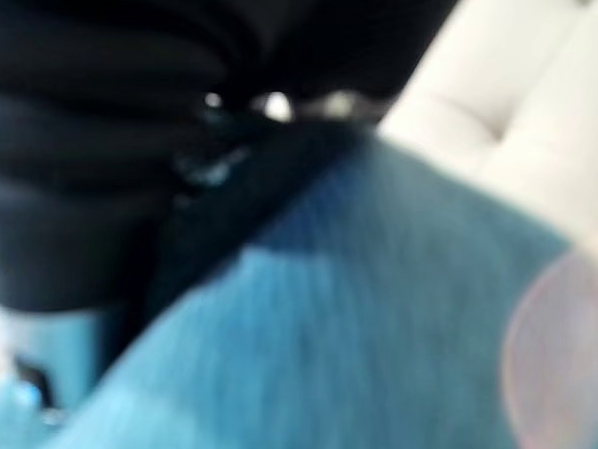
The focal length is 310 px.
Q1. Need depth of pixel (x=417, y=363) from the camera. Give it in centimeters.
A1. It's roughly 8.5 cm from the lens.

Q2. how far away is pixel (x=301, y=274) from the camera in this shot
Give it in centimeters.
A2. Roughly 8.7 cm from the viewpoint.

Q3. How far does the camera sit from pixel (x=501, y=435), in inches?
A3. It's roughly 3.3 in from the lens.

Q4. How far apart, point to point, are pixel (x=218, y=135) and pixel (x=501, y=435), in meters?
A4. Close to 0.116 m.

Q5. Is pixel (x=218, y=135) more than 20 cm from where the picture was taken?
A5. no

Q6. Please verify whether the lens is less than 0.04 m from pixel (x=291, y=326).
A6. no

